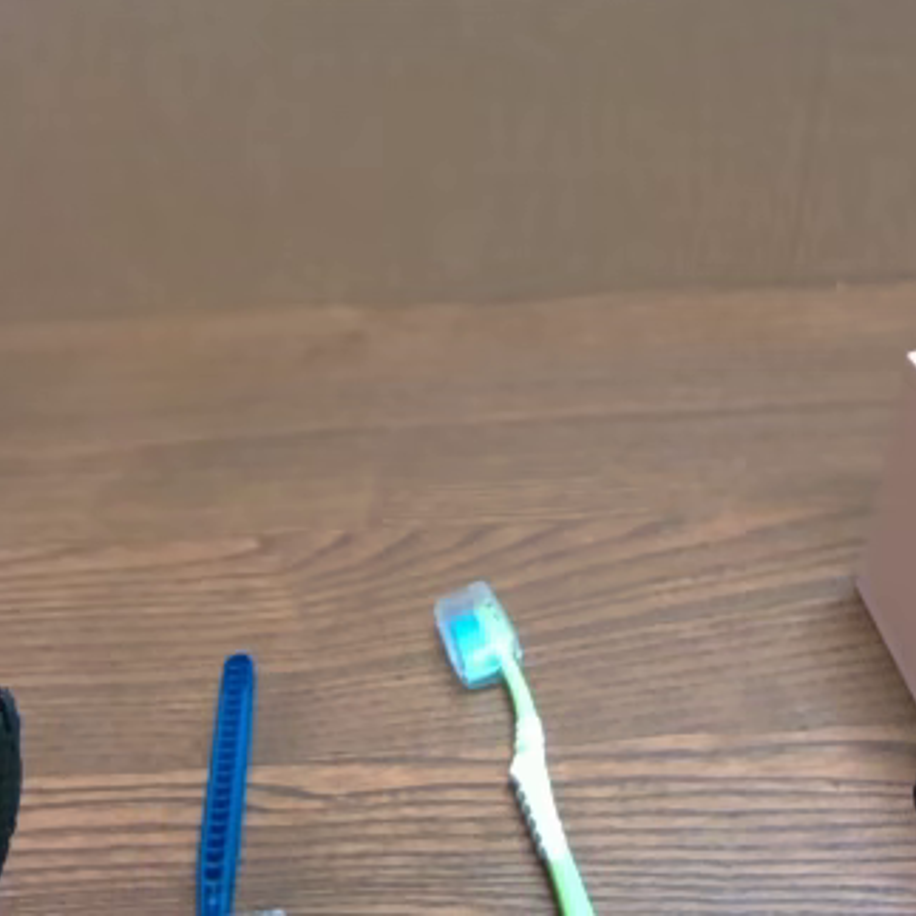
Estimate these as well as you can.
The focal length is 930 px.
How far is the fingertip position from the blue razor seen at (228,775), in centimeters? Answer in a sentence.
The blue razor seen at (228,775) sits 21.7 cm from the gripper's fingertips.

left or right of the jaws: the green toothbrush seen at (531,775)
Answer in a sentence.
Measured against the claw, the green toothbrush seen at (531,775) lies right.

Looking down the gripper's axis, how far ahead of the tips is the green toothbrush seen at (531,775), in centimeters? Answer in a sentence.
Ignoring sideways offset, the green toothbrush seen at (531,775) is ahead of the fingertips along the approach axis by 13.2 cm.

